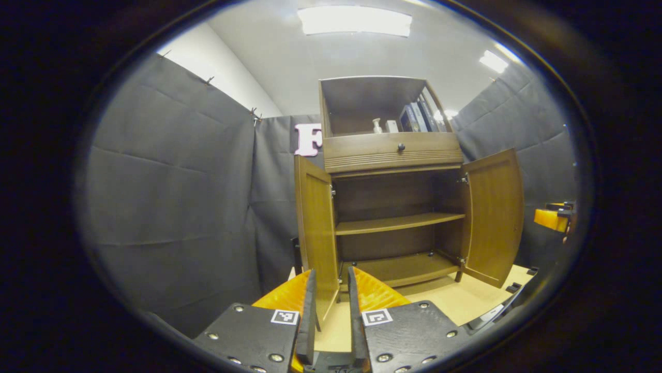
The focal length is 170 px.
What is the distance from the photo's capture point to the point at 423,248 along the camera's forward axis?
0.849m

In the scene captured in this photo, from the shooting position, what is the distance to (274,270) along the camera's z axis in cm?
105.8

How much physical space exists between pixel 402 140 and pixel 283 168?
0.951 m

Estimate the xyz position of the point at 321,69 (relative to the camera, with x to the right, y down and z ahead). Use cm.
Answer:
(-13.3, -192.1, 176.5)

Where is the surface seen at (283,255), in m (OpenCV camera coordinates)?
(-0.352, 0.561, 1.111)

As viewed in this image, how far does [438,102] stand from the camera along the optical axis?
615mm

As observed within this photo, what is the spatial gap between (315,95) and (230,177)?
2.146 metres

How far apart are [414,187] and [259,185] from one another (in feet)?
3.578

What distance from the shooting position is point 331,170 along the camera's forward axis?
618 millimetres

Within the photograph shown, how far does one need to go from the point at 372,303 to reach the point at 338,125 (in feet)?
3.705

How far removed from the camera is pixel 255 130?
4.377 feet

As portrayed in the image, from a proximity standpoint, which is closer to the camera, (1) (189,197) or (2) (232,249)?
(1) (189,197)

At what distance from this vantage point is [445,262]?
60.6 centimetres

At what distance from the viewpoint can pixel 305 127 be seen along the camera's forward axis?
1.387 m

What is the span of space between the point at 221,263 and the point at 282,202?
2.215 ft

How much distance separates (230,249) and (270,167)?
76.3 centimetres

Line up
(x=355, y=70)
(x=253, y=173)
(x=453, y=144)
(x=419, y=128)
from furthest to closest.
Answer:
1. (x=355, y=70)
2. (x=253, y=173)
3. (x=419, y=128)
4. (x=453, y=144)

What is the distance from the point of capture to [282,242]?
3.719ft

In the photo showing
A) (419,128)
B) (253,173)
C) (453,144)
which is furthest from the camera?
(253,173)

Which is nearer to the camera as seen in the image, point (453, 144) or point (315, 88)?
point (453, 144)

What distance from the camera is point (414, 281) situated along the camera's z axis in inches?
21.44

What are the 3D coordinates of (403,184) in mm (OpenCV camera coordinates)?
(431, -31, 915)

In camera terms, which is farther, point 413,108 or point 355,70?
point 355,70
